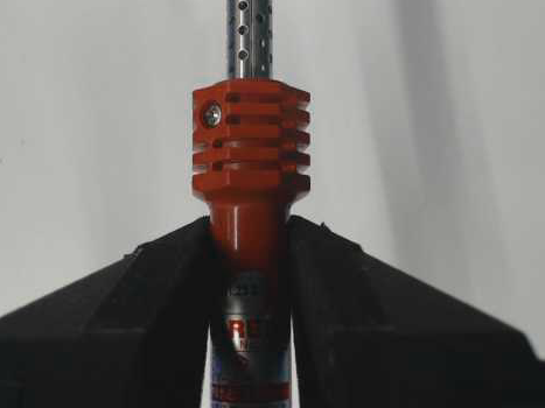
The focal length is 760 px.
Operator: Length of the straight line joining point (149, 212) and point (544, 69)? Use inches.
Robot: 4.9
Operator: Camera distance of point (459, 323)? Use inches.
Robot: 3.4
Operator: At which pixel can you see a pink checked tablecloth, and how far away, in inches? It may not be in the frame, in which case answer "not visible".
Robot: not visible
Operator: Judging by depth only, is point (491, 283) nearer to the viewer than the soldering iron? It may not be in the frame, in which case answer "not visible".
Robot: Nope
